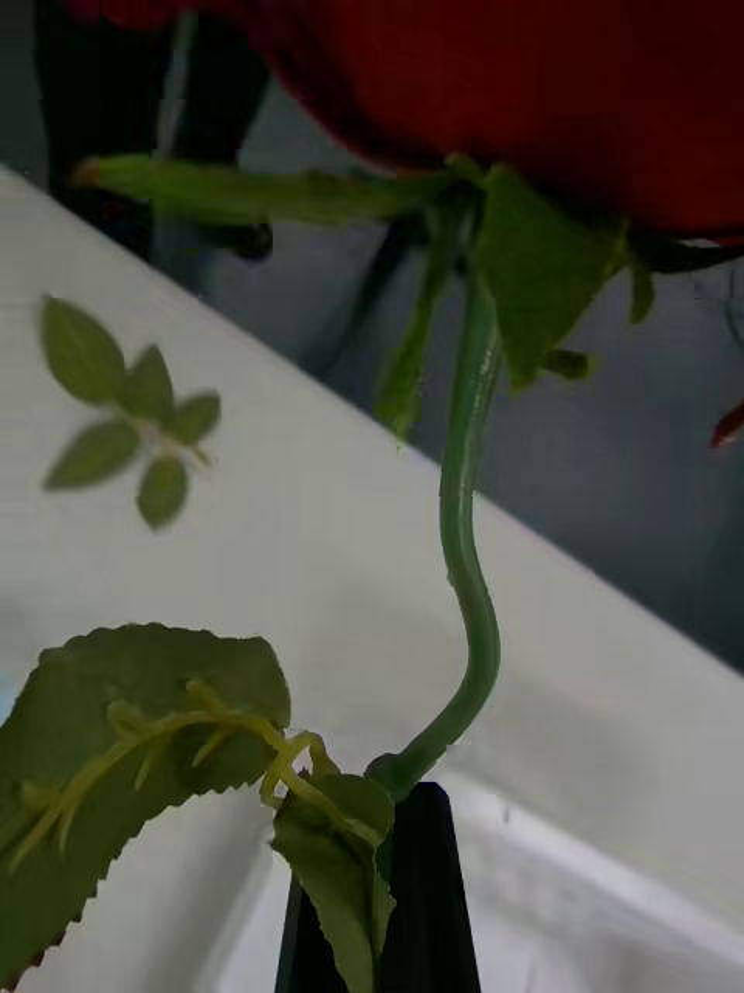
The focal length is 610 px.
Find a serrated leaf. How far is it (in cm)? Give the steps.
Position in the image: (96, 453)
Edges: (47, 478), (137, 433)
Size in pixels = sqrt((137 - 47)^2 + (478 - 433)^2) = 101 px
Physical size ≈ 5.8 cm
Distance from the camera = focal length * physical size / size in pixels = 610 * 5.8 / 101 = 35.0 cm
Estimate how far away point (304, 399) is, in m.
0.425
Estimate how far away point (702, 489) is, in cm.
160.3
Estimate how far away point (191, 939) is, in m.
0.307
